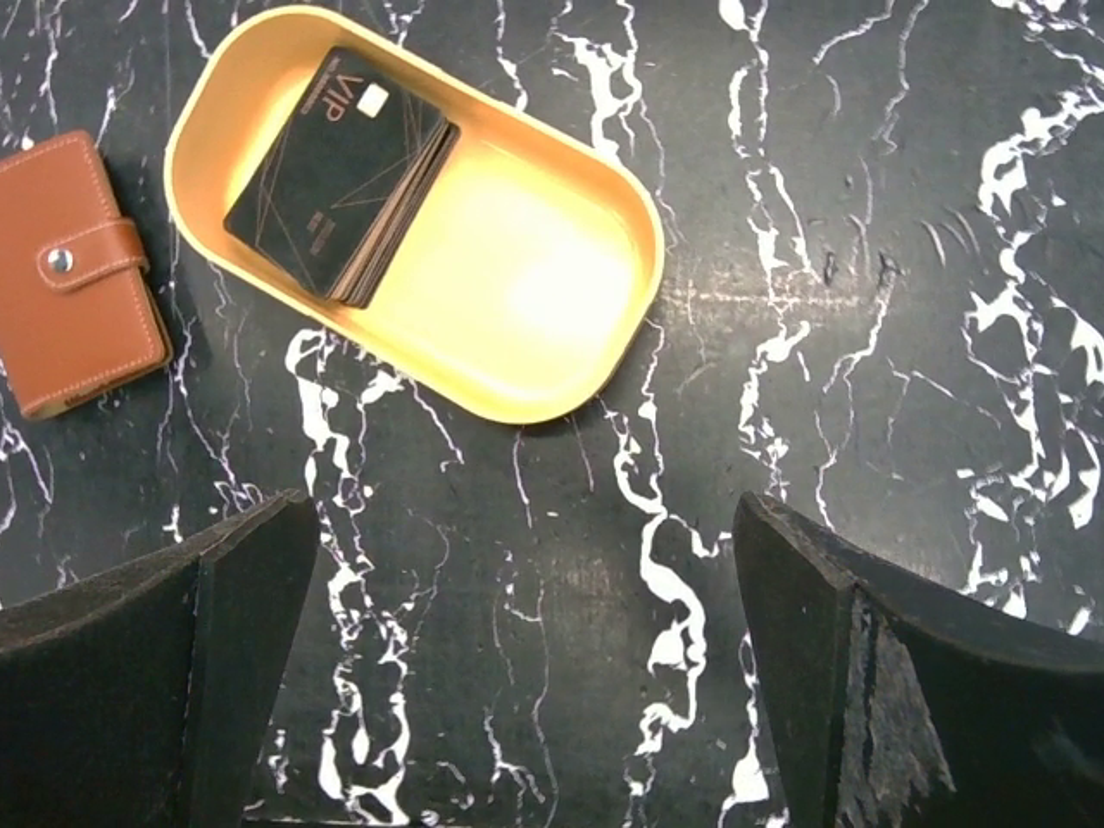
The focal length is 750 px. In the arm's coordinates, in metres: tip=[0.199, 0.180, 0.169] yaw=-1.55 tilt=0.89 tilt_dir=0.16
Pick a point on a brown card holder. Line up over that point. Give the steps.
Brown card holder: pixel (49, 237)
Going straight down, the gripper lands at: (601, 467)
Gap right in the image ≈ -0.230 m
Gap up in the image ≈ 0.097 m
Image right, in the arm's axes = (cos(yaw), sin(yaw)) = (cos(-1.55), sin(-1.55)) = (0.021, -1.000)
Image up, in the arm's axes = (-sin(yaw), cos(yaw)) = (1.000, 0.021)
Move = gap right * image right + gap up * image up = -0.230 * (0.021, -1.000) + 0.097 * (1.000, 0.021) = (0.092, 0.232) m
Goal = tip + move = (0.199, 0.180) + (0.092, 0.232) = (0.291, 0.412) m
Distance to move = sqrt(0.092^2 + 0.232^2) = 0.250 m
Lined up already (within 0.02 m)? 0.250 >= 0.02, so no
